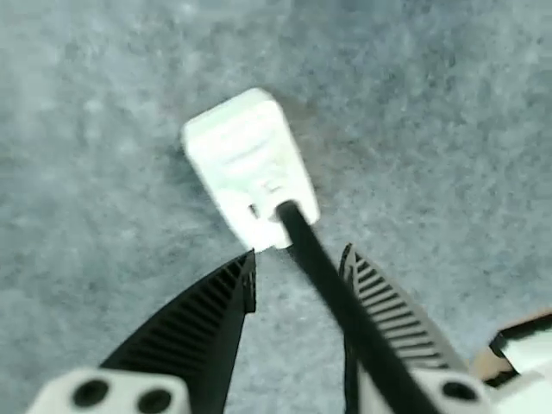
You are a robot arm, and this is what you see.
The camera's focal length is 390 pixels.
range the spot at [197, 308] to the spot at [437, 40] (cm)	11.0
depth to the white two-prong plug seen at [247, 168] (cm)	11.5
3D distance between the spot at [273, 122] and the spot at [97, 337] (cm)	13.0
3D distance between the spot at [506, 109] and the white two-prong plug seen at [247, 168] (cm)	9.9
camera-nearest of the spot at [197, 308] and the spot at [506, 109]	spot at [197, 308]
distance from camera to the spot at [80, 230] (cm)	14.4
